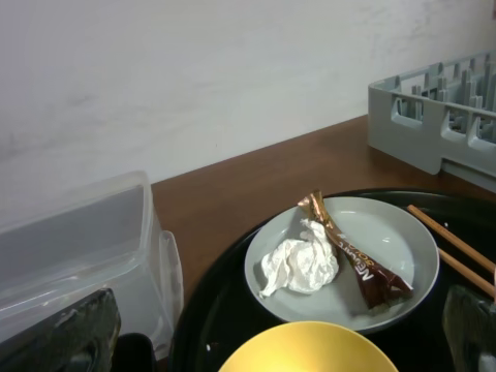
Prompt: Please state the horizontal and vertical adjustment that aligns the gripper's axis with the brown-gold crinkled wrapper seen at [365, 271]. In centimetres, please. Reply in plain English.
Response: The alignment correction needed for the brown-gold crinkled wrapper seen at [365, 271] in the gripper frame is 7.1 cm to the right and 12.2 cm down.

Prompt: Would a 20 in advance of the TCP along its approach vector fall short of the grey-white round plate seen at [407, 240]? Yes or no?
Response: no

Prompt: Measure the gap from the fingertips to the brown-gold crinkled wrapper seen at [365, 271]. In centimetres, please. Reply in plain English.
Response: The brown-gold crinkled wrapper seen at [365, 271] is located 21.3 cm from the end effector's fingertips.

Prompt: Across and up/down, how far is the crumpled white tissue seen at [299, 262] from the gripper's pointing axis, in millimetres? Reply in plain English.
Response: The in-plane displacement from the gripper axis to the crumpled white tissue seen at [299, 262] amounts to 15 mm to the right and 136 mm down.

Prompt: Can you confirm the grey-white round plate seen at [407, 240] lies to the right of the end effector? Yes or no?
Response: yes

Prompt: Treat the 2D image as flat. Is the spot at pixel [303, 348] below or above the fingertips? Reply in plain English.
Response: In the 2D image, the spot at pixel [303, 348] is below the fingertips.

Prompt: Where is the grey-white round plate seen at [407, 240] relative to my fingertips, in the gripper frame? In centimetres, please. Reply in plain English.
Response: Using the gripper's own axes, the move from the fingertips to the grey-white round plate seen at [407, 240] is 13.0 cm to the right, 13.3 cm down and 22.1 cm forward.

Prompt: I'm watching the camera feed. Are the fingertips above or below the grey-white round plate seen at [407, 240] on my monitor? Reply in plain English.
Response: The fingertips appear below the grey-white round plate seen at [407, 240] in the image.

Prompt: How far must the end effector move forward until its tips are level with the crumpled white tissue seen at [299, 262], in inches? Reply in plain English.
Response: The axial distance from the jaws to the crumpled white tissue seen at [299, 262] is 7.4 in.

